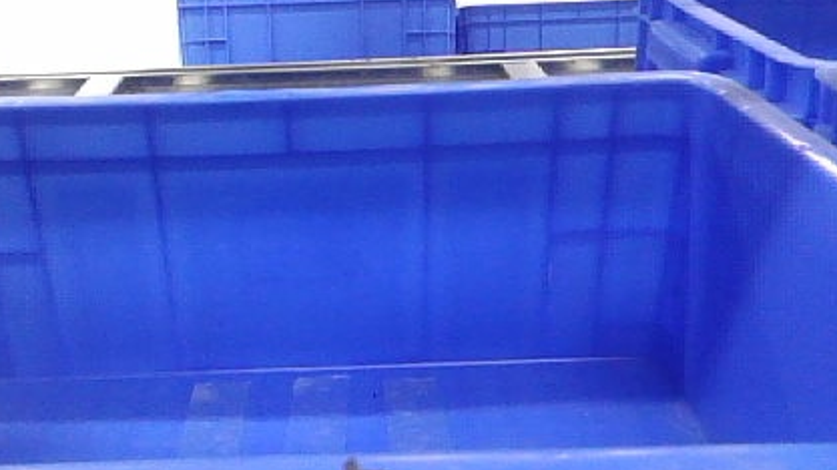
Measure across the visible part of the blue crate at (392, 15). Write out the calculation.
Physical size ≈ 42.5 cm
Opposite edges: (179, 26), (453, 15)
Size in pixels = √((453 - 179)² + (26 - 15)²) = 274 px
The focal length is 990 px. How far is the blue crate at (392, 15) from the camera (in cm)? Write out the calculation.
Distance = focal length · physical size / size in pixels = 990 · 42.5 / 274 = 153.6 cm
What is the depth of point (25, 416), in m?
0.526
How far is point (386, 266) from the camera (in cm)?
52.5
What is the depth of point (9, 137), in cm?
49.6
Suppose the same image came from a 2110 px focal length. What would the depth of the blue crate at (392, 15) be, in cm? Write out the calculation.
Distance = focal length · physical size / size in pixels = 2110 · 42.5 / 274 = 327.3 cm
